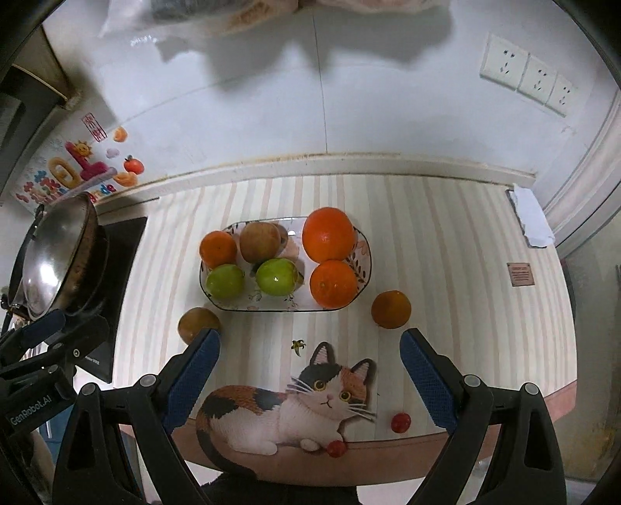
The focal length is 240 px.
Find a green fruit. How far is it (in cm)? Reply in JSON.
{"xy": [225, 281], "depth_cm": 32.8}
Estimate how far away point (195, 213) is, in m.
0.459
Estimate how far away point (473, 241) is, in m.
0.367
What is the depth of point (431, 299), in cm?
33.6
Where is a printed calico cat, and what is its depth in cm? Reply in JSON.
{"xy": [255, 420], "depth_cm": 28.8}
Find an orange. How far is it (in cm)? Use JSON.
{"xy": [328, 235], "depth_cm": 31.6}
